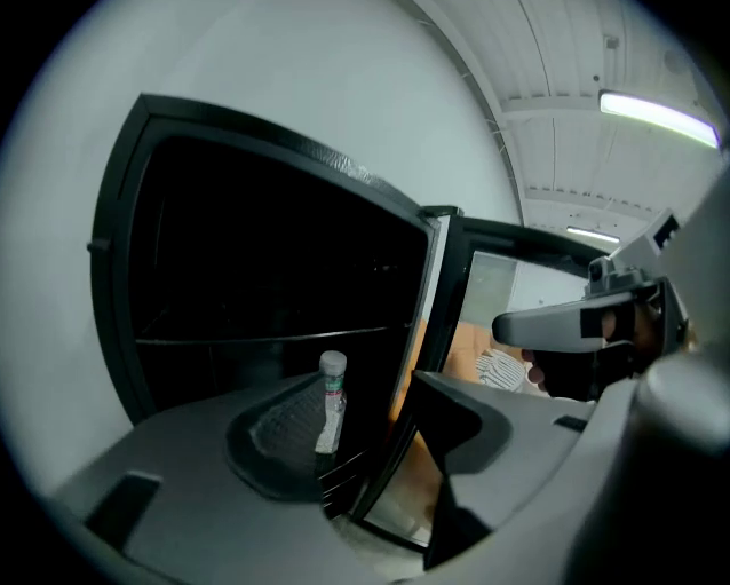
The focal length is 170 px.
What distance separates the bottle located at <332, 401> from the camera?
Answer: Approx. 239 millimeters
Depth of pixel <465, 251> from the viewer?
Answer: Approx. 221 millimeters
If you stretched a string from the bottle located at <332, 401> straight to pixel <332, 136>, how long would it be?
Answer: Approx. 672 millimeters
i need the depth for pixel <332, 136>
Answer: Approx. 418 millimeters
Distance of pixel <496, 373> from the lens?
Answer: Approx. 984 millimeters
